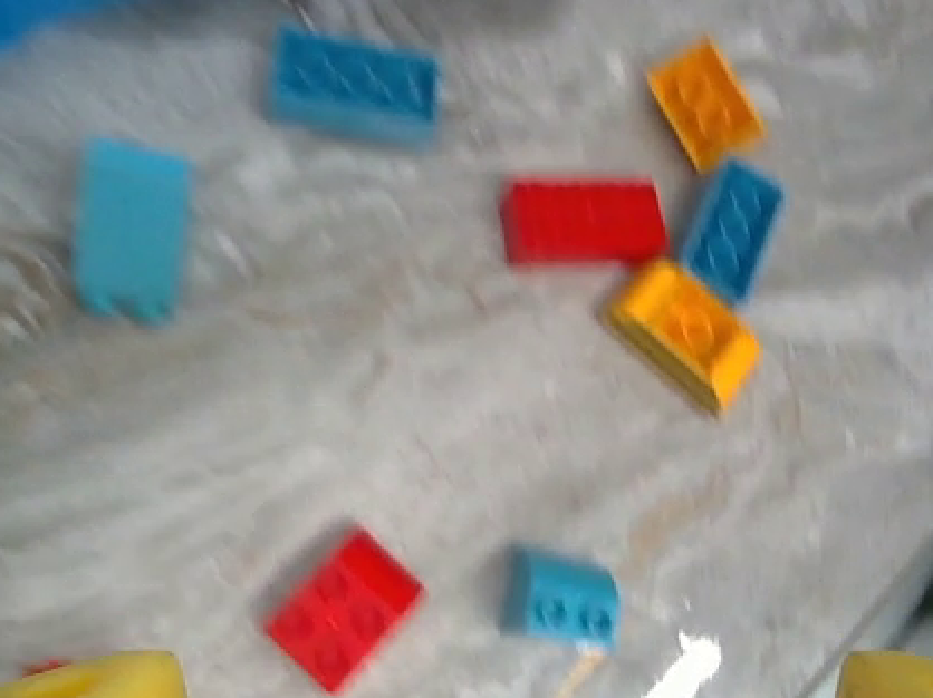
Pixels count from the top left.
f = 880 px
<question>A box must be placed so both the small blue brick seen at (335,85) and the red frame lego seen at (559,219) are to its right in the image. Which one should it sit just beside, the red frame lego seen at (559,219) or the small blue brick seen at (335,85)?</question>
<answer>the small blue brick</answer>
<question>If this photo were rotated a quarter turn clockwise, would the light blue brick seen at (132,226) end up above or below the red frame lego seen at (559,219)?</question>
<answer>above</answer>
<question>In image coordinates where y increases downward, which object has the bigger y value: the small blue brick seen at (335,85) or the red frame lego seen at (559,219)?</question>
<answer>the red frame lego</answer>
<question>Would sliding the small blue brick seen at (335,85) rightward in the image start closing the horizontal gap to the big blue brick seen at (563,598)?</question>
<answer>yes</answer>
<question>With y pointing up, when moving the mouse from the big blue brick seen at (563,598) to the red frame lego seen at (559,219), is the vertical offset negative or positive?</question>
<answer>positive</answer>
